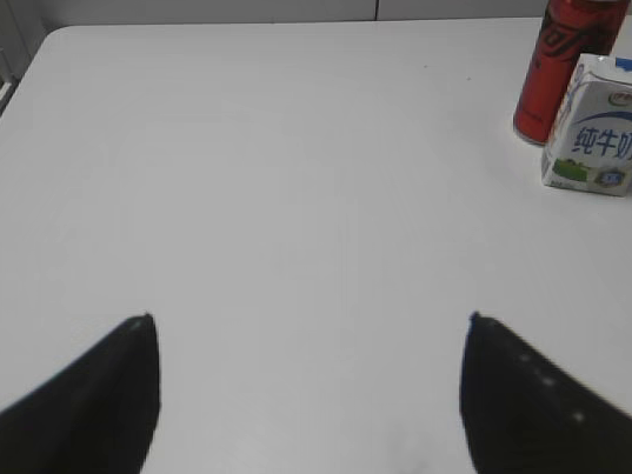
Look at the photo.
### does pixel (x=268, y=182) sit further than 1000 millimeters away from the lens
No.

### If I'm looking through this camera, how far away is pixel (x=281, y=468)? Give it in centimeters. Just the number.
33.3

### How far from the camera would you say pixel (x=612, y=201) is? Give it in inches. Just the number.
18.9

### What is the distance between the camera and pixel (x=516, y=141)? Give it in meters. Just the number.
0.531

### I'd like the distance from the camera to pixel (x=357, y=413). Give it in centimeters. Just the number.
35.5

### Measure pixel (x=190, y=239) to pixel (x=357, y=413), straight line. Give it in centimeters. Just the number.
18.7

